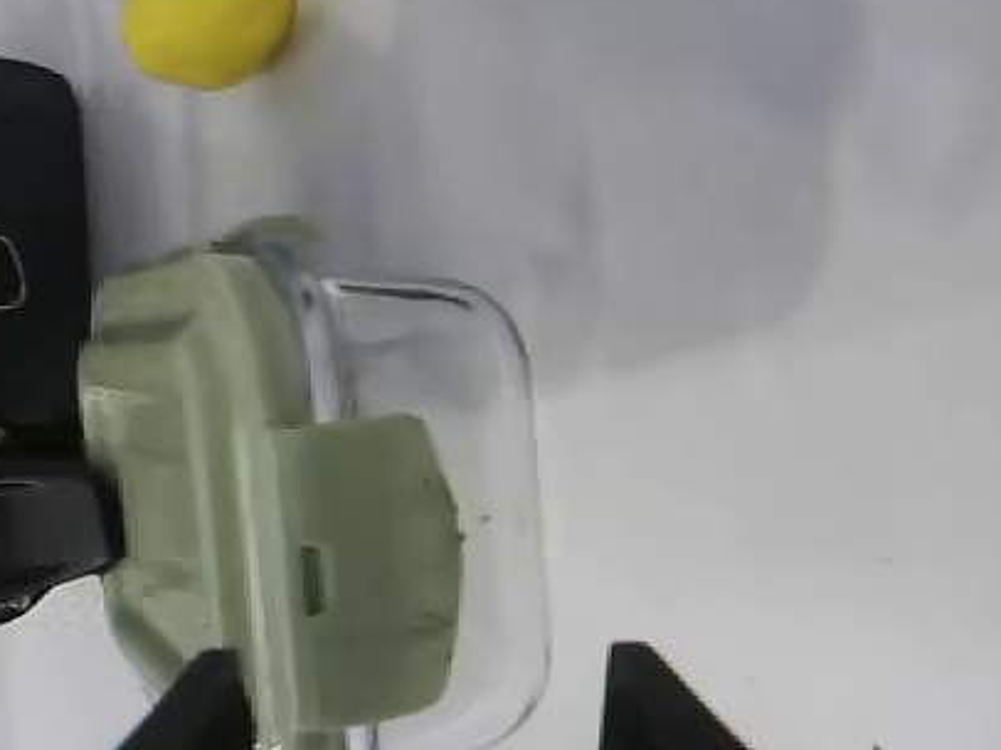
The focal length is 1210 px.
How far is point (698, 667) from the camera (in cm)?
31.1
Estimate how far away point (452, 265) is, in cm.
37.0
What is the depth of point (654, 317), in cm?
31.3
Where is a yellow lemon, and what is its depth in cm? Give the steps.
Pixel: (210, 3)
Edges: (124, 8), (302, 8)
Apparent span = 302 - 124 = 178 px
Physical span ≈ 6.0 cm
Depth = focal length * physical span / apparent span = 1210 * 6.0 / 178 = 40.8 cm
